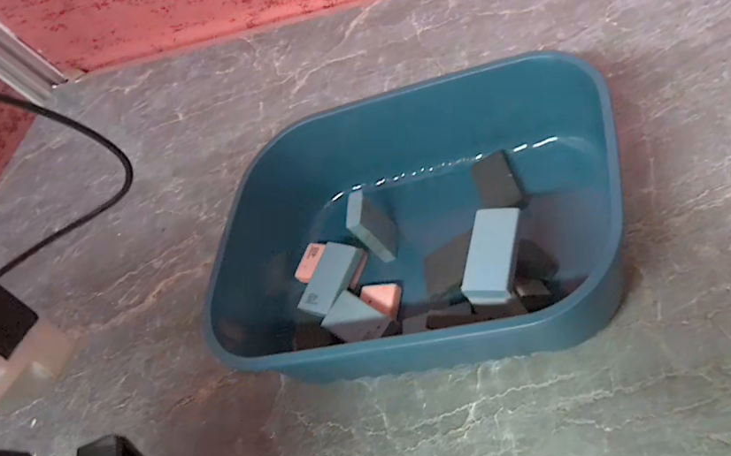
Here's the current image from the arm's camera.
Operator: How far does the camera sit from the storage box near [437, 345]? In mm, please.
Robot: 294 mm
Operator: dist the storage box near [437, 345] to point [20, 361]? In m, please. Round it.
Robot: 0.18 m
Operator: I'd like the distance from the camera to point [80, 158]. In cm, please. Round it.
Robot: 70 cm
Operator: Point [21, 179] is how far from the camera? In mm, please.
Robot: 734 mm
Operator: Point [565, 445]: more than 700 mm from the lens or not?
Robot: no
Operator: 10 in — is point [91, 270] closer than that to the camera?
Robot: no
